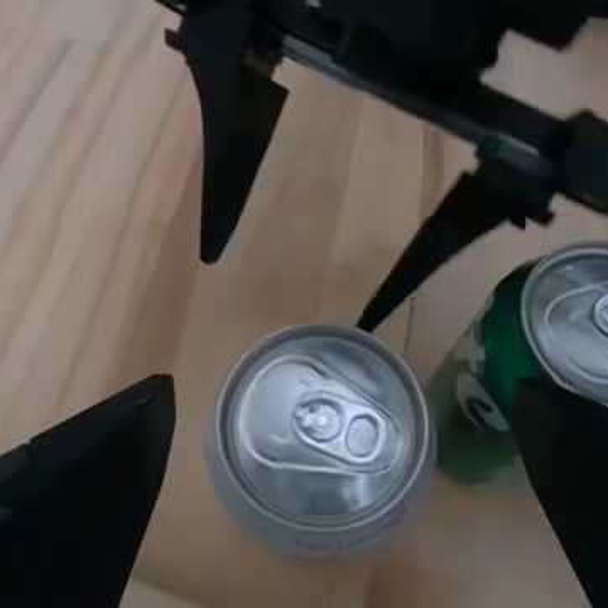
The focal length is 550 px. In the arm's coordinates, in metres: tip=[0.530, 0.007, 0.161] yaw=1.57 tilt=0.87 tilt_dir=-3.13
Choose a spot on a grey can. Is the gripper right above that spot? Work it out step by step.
Grey can: at (320, 441)
Where the gripper would land: (340, 458)
Error right in the picture ≈ -0.005 m
Error up in the picture ≈ 0.004 m
Picture right, in the arm's axes = (cos(yaw), sin(yaw)) = (cos(1.57), sin(1.57)) = (0.001, 1.000)
Picture up, in the arm's axes = (-sin(yaw), cos(yaw)) = (-1.000, 0.001)
Move = error right * picture right + error up * picture up = -0.005 * (0.001, 1.000) + 0.004 * (-1.000, 0.001) = (-0.004, -0.005) m
New position = tip + move = (0.530, 0.007) + (-0.004, -0.005) = (0.526, 0.002) m
Length of the move = sqrt((-0.004)^2 + (-0.005)^2) = 0.006 m
Lined up (within 0.02 m)? 0.006 < 0.02, so yes
